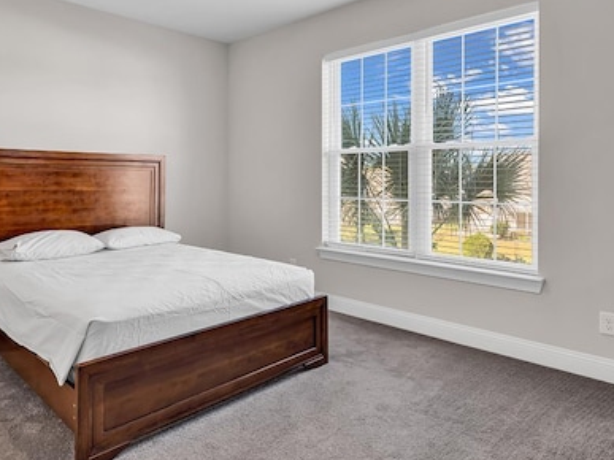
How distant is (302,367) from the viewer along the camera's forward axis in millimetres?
3031

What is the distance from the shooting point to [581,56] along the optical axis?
114 inches

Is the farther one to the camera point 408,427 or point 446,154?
point 446,154

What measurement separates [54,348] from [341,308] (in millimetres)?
2578

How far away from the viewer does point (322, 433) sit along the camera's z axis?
2.32 metres

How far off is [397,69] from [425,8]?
478 mm

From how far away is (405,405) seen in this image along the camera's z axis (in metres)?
2.64

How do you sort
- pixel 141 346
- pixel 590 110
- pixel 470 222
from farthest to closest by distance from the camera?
pixel 470 222 > pixel 590 110 > pixel 141 346

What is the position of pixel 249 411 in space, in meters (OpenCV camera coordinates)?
(-0.30, 0.89, 2.50)

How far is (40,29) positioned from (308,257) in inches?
116

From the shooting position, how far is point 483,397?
9.03 feet

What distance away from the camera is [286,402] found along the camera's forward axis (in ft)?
8.59

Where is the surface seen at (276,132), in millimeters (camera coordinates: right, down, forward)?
(-303, -946, 4616)

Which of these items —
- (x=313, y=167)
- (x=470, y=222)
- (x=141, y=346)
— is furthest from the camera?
(x=313, y=167)

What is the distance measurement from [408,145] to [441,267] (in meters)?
0.94

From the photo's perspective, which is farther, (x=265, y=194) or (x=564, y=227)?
(x=265, y=194)

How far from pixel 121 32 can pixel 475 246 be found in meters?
3.43

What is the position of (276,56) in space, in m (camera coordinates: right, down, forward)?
(-0.30, -1.67, 4.54)

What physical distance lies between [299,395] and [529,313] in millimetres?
1574

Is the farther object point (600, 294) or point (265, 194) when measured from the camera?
point (265, 194)

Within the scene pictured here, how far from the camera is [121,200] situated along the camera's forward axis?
4.11 metres

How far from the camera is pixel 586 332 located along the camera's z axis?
3047 millimetres

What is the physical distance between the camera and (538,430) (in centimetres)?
242
